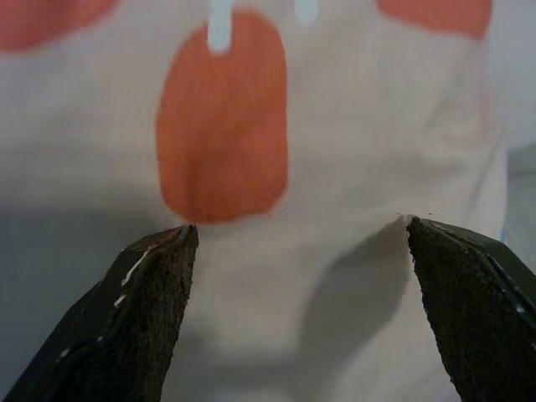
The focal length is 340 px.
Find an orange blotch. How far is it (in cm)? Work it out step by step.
Position in the image: (222, 115)
Edges: (157, 117), (285, 115)
Size in the image = √((285 − 157)² + (117 − 115)²) = 128 px
Actual size ≈ 3.6 cm
Distance = focal length × actual size ÷ size in the image = 340 × 3.6 ÷ 128 = 9.6 cm
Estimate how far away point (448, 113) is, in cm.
11.3
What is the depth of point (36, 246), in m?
0.092
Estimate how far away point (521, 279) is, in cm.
6.6
